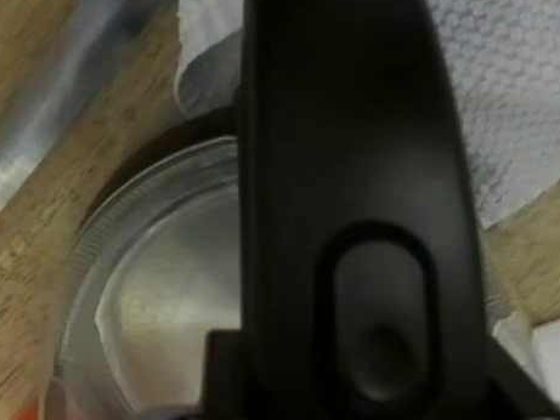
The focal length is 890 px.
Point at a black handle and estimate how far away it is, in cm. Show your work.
Position in the image: (360, 302)
Edges: (242, 234), (475, 219)
Apparent size = sqrt((475 - 242)^2 + (234 - 219)^2) = 233 px
Real size ≈ 3.6 cm
Distance = focal length * real size / apparent size = 890 * 3.6 / 233 = 13.8 cm
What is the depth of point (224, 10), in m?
0.25
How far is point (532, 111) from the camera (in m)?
0.28
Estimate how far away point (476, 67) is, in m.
0.26
